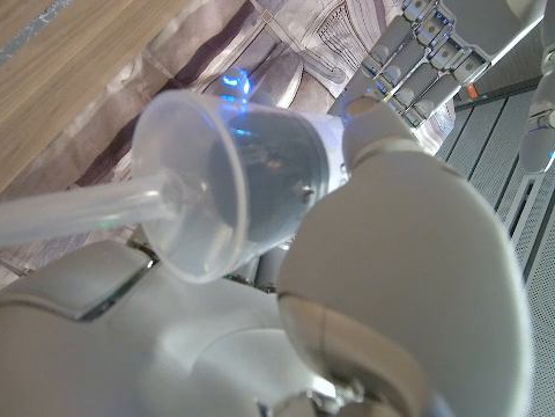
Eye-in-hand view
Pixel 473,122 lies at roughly 77.3 inches from the camera.
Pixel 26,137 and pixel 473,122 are 94.9 inches apart.
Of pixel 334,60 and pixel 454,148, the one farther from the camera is pixel 454,148.
